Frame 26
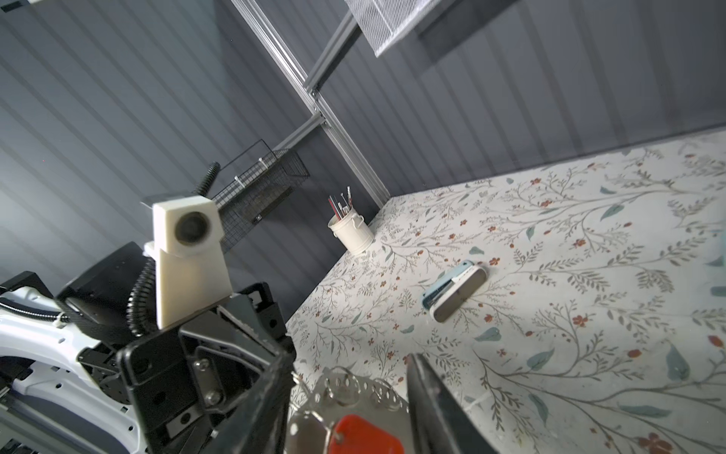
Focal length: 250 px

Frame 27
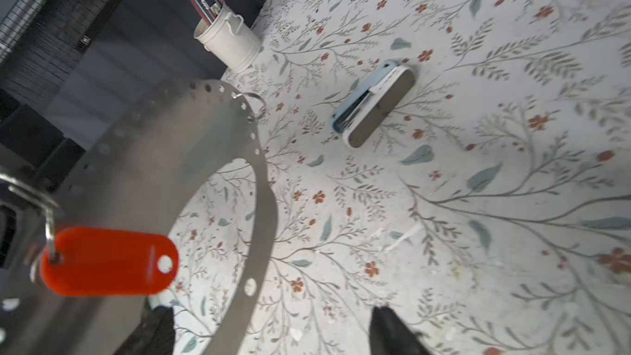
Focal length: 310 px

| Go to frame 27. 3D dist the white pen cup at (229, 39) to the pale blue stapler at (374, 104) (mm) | 396 |
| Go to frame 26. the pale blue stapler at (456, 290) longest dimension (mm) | 101 |
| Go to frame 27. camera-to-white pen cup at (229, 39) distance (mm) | 648 |
